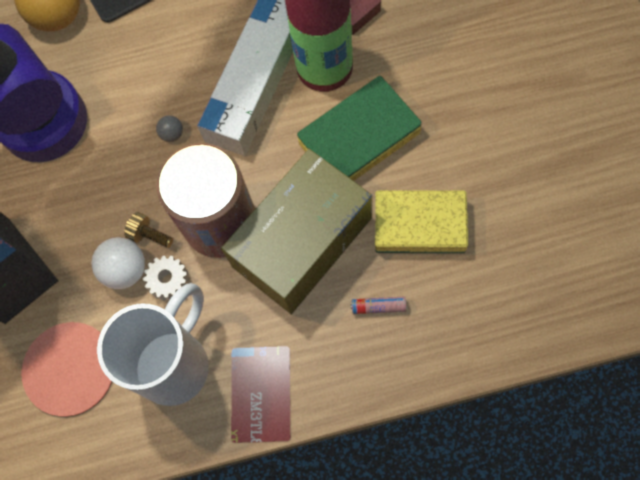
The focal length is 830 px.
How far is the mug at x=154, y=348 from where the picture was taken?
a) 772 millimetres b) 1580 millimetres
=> a
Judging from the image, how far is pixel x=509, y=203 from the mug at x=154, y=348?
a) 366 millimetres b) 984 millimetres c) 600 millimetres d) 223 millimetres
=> a
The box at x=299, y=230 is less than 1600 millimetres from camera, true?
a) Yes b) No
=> a
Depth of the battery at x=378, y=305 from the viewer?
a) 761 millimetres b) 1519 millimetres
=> a
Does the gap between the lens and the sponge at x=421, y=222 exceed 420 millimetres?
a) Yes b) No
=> a
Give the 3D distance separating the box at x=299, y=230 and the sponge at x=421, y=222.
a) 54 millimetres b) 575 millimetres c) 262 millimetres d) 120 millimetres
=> d
